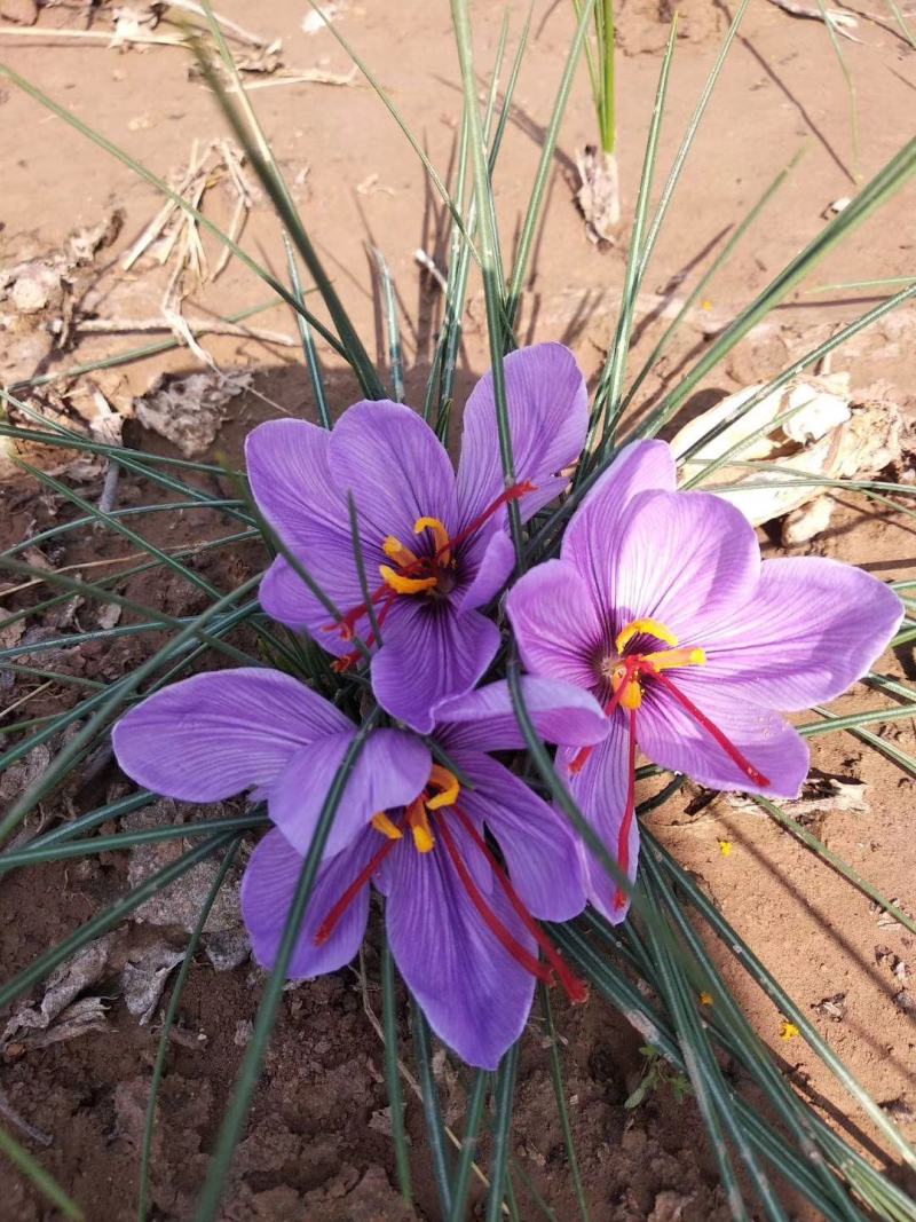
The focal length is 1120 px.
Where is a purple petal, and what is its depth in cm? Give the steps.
Location: (457, 952)
Endpoints: (405, 842), (498, 1062)
Size in the image = √((498 - 405)² + (1062 - 842)²) = 239 px
True size ≈ 3.5 cm
Depth = focal length · true size / size in the image = 1120 · 3.5 / 239 = 16.4 cm
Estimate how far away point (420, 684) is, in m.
0.17
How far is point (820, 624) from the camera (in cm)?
17.1
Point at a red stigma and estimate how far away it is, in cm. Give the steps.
Location: (528, 922)
Endpoints: (455, 806), (579, 1004)
Size in the image = √((579 - 455)² + (1004 - 806)²) = 234 px
True size ≈ 3.2 cm
Depth = focal length · true size / size in the image = 1120 · 3.2 / 234 = 15.3 cm
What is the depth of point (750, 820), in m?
0.22
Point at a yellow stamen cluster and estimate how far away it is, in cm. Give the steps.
Location: (652, 659)
Endpoints: (609, 679), (677, 640)
Size in the image = √((677 - 609)² + (679 - 640)²) = 78 px
True size ≈ 1.2 cm
Depth = focal length · true size / size in the image = 1120 · 1.2 / 78 = 17.2 cm
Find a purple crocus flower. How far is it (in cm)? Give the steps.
Location: (388, 834)
Endpoints: (150, 698), (583, 987)
Size in the image = √((583 - 150)² + (987 - 698)²) = 521 px
True size ≈ 7.6 cm
Depth = focal length · true size / size in the image = 1120 · 7.6 / 521 = 16.3 cm
